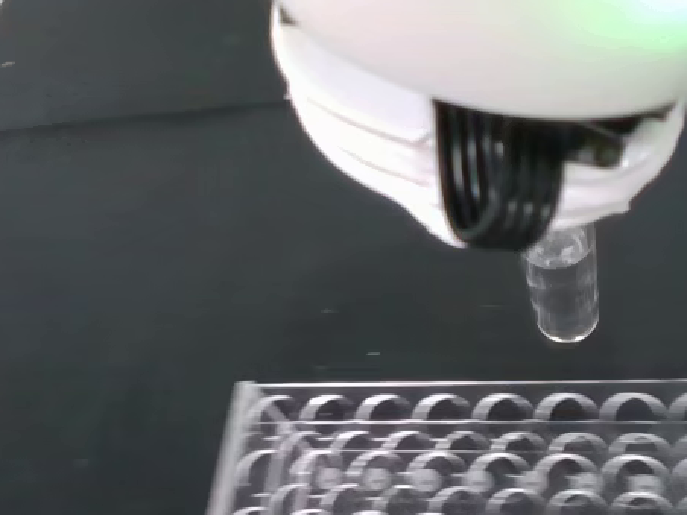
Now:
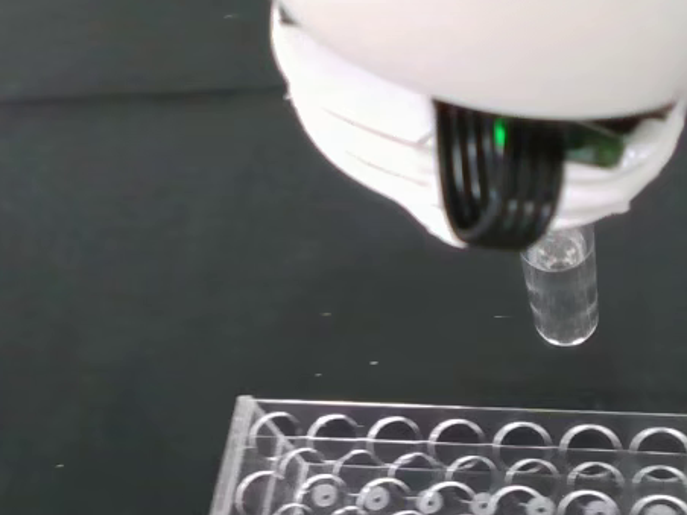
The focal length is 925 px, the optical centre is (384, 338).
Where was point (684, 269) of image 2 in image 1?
[664, 250]
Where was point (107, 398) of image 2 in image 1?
[123, 395]
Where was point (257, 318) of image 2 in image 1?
[262, 314]
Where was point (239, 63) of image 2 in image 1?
[242, 80]
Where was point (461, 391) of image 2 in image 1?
[453, 373]
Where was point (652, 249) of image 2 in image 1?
[633, 233]
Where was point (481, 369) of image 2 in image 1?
[472, 352]
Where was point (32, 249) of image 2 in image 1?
[52, 262]
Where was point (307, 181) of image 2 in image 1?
[307, 186]
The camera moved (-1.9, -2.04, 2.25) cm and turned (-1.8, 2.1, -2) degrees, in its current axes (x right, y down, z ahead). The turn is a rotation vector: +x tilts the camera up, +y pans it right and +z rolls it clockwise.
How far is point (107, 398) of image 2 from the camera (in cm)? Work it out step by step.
Same point in image 1: (123, 395)
Lens distortion: small
With the camera's turn undone = (123, 395) rotated by (1.8, -2.1, 2) degrees = (85, 357)
Parallax in y = 357 − 398 = -41 px
Pixels from centre = 357 − 338 = 19 px
Depth = (focal length × move down − pixels from centre × move ahead) ÷ parallax = (925 × (-2.04) − 19 × 2.25) ÷ (-41) = (-1887 − 42.75) ÷ (-41) = -1929.75 ÷ (-41) = 47.1 cm
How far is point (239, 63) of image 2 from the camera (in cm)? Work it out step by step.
Same point in image 1: (242, 80)
Lens distortion: small
With the camera's turn undone = (242, 80) rotated by (1.8, -2.1, 2) degrees = (215, 41)
Parallax in x = 215 − 239 = -24 px
Pixels from centre = 215 − 384 = -169 px
Depth = (focal length × move right − pixels from centre × move ahead) ÷ parallax = (925 × (-1.9) − (-169) × 2.25) ÷ (-24) = (-1757.5 − (-380.25)) ÷ (-24) = -1377.25 ÷ (-24) = 57.4 cm
